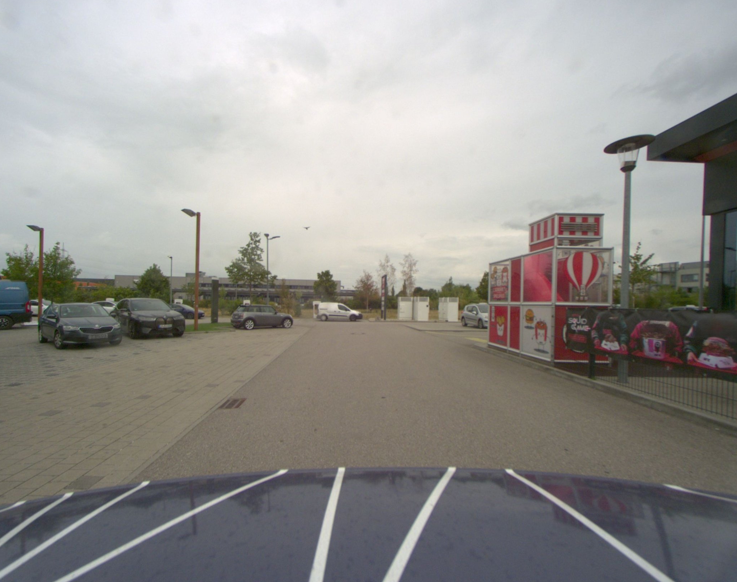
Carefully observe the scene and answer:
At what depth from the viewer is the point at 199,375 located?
720cm

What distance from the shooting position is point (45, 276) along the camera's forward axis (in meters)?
18.9

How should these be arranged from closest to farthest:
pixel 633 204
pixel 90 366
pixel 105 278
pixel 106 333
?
pixel 633 204
pixel 90 366
pixel 106 333
pixel 105 278

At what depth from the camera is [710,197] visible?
10.9m

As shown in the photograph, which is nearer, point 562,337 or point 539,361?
point 562,337

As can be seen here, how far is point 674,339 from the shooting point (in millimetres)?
4589

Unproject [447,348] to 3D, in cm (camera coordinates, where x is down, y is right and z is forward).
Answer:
(202, 271, 1160)

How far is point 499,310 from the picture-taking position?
9.48 metres

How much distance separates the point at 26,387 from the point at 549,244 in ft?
40.8

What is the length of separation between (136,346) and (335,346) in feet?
23.8

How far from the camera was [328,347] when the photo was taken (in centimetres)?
1181

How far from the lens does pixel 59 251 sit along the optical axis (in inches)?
788

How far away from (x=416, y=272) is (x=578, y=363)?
44.4m

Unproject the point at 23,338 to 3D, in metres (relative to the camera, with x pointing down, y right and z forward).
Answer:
(2.03, -14.71, 12.64)

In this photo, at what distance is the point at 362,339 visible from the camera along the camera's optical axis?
1425cm

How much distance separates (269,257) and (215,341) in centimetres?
1015

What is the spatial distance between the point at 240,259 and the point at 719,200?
21.6 meters

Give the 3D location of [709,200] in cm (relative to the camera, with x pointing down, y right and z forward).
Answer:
(-268, 1018, 1086)

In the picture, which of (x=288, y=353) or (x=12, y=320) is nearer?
(x=288, y=353)

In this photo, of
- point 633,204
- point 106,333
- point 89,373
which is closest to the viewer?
point 633,204

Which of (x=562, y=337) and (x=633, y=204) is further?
(x=562, y=337)

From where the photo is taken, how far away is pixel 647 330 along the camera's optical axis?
497 centimetres

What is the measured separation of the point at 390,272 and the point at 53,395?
4805cm
